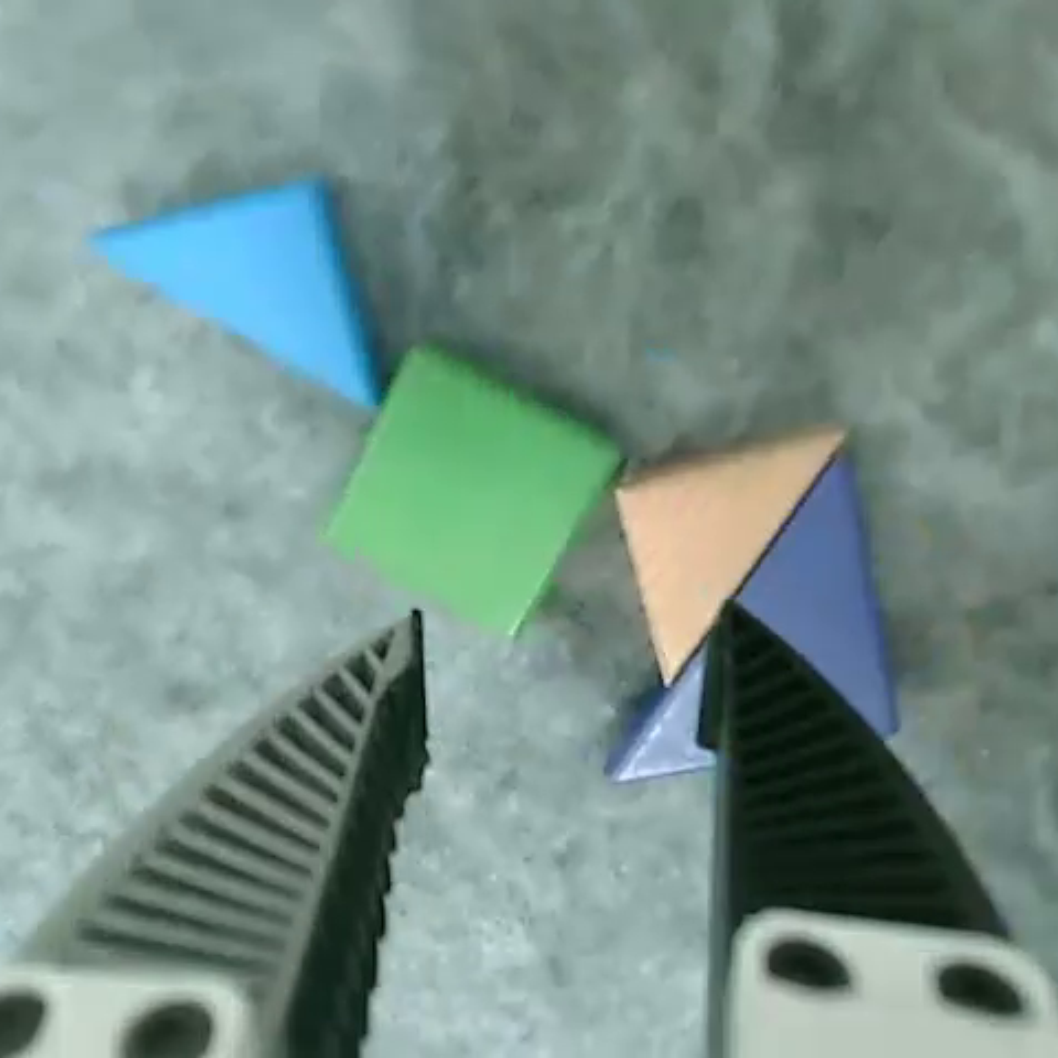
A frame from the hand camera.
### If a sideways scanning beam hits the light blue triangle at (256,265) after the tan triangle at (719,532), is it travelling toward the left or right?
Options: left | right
left

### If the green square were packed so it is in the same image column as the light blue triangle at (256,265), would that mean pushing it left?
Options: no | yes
yes

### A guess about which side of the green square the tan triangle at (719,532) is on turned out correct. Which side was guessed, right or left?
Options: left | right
right

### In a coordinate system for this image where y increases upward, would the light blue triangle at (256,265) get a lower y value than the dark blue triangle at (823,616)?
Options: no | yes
no

